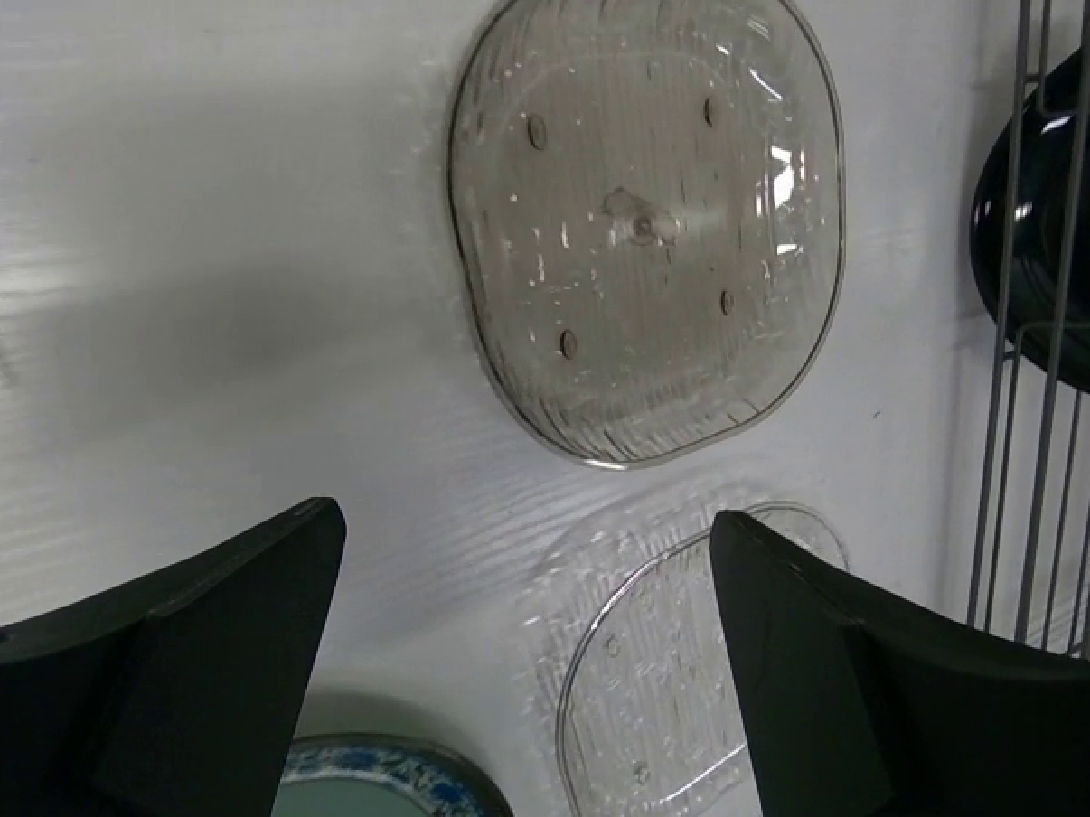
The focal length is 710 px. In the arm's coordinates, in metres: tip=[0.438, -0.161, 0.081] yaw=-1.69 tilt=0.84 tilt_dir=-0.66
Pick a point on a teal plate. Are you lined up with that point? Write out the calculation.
Teal plate: at (364, 799)
Where the gripper would land if lowered vertically: (417, 459)
Error right in the picture ≈ -0.021 m
Error up in the picture ≈ -0.105 m
Picture right, in the arm's axes = (cos(yaw), sin(yaw)) = (cos(-1.69), sin(-1.69)) = (-0.119, -0.993)
Picture up, in the arm's axes = (-sin(yaw), cos(yaw)) = (0.993, -0.119)
Move = error right × picture right + error up × picture up = -0.021 × (-0.119, -0.993) + (-0.105) × (0.993, -0.119) = (-0.102, 0.033) m
New position = tip + move = (0.438, -0.161) + (-0.102, 0.033) = (0.336, -0.128) m
Length of the move = √((-0.102)² + 0.033²) = 0.107 m
Lined up (within 0.02 m)? 0.107 ≥ 0.02, so no
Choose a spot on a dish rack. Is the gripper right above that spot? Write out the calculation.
Dish rack: at (1071, 601)
Where the gripper would land if lowered vertically: (417, 459)
Error right in the picture ≈ 0.416 m
Error up in the picture ≈ -0.134 m
Picture right, in the arm's axes = (cos(yaw), sin(yaw)) = (cos(-1.69), sin(-1.69)) = (-0.119, -0.993)
Picture up, in the arm's axes = (-sin(yaw), cos(yaw)) = (0.993, -0.119)
Move = error right × picture right + error up × picture up = 0.416 × (-0.119, -0.993) + (-0.134) × (0.993, -0.119) = (-0.183, -0.397) m
New position = tip + move = (0.438, -0.161) + (-0.183, -0.397) = (0.255, -0.558) m
Length of the move = √((-0.183)² + (-0.397)²) = 0.437 m
Lined up (within 0.02 m)? 0.437 ≥ 0.02, so no
